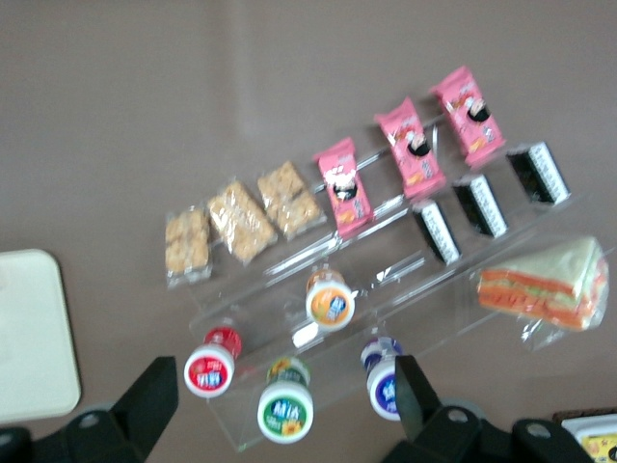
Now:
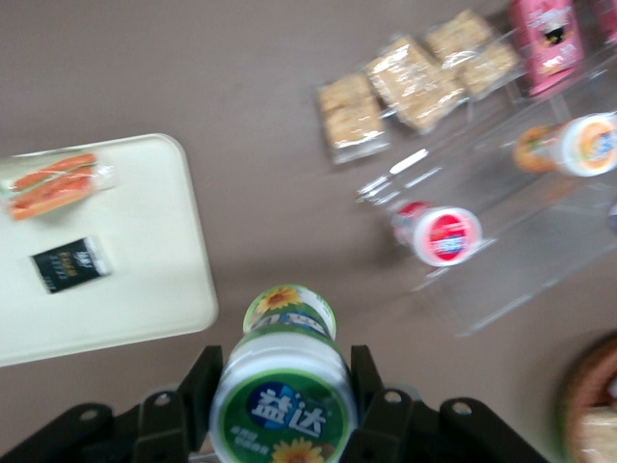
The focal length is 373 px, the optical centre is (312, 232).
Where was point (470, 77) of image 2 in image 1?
[282, 221]
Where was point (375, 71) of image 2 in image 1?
[211, 208]
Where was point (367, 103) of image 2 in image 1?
[197, 238]
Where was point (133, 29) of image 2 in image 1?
[24, 167]
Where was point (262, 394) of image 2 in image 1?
out of view
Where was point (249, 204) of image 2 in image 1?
[112, 308]
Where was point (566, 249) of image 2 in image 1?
hidden
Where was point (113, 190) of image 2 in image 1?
[1, 291]
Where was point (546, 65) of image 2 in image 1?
[341, 214]
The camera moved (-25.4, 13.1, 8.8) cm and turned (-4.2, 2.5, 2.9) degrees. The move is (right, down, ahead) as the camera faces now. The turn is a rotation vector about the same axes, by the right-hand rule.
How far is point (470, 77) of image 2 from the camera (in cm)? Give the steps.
In image 1: (282, 221)
Lens distortion: small
Without the rotation = (282, 221) rotated by (4.2, -2.5, -2.9) degrees = (264, 195)
Parallax in x = 264 - 470 = -206 px
Pixels from centre = 264 - 312 = -48 px
Depth = (focal length * move right - pixels from centre * move ahead) / parallax = (373 * (-25.4) - (-48) * 8.8) / (-206) = (-9474.2 - (-422.4)) / (-206) = -9051.8 / (-206) = 43.9 cm
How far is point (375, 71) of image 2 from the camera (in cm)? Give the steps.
In image 1: (211, 208)
Lens distortion: small
Without the rotation = (211, 208) rotated by (4.2, -2.5, -2.9) degrees = (191, 186)
Parallax in x = 191 - 375 = -184 px
Pixels from centre = 191 - 312 = -121 px
Depth = (focal length * move right - pixels from centre * move ahead) / parallax = (373 * (-25.4) - (-121) * 8.8) / (-184) = (-9474.2 - (-1064.8)) / (-184) = -8409.4 / (-184) = 45.7 cm
